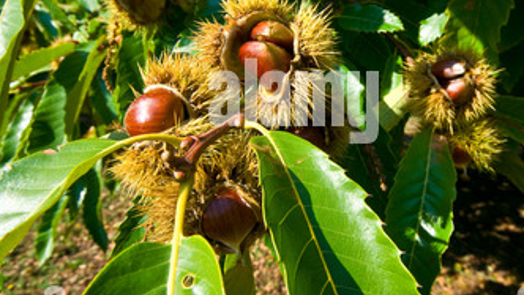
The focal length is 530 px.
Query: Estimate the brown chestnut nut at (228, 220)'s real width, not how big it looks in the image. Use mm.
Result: Approximately 28 millimeters
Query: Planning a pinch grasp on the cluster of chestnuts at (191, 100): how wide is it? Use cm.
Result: Approximately 10 centimeters
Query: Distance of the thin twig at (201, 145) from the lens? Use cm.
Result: Approximately 23 centimeters
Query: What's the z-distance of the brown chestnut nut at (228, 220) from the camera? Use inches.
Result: Approximately 9 inches
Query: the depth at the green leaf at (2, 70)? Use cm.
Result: Approximately 25 centimeters
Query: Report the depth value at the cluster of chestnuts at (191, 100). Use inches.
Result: Approximately 10 inches
